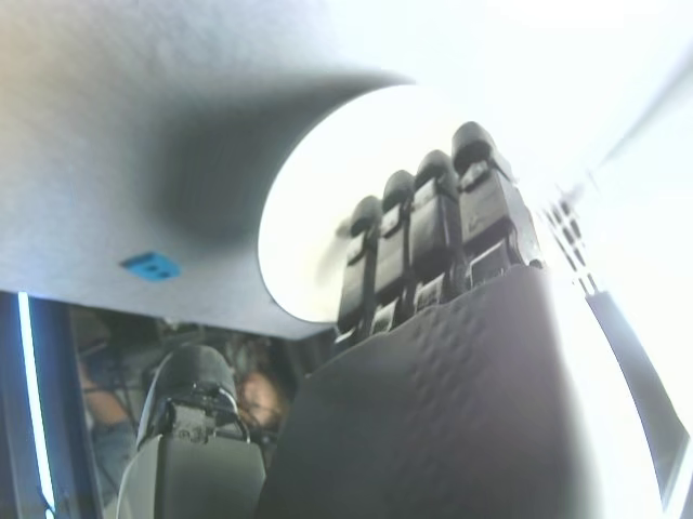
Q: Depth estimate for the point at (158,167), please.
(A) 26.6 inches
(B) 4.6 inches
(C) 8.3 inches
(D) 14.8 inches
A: C
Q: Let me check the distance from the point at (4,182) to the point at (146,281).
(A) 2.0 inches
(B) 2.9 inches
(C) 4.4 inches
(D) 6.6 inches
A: D
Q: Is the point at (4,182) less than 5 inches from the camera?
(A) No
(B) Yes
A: A
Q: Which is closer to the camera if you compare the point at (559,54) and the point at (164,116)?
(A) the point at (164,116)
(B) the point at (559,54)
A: A
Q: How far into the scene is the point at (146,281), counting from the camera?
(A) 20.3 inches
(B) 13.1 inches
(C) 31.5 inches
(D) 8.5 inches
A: B
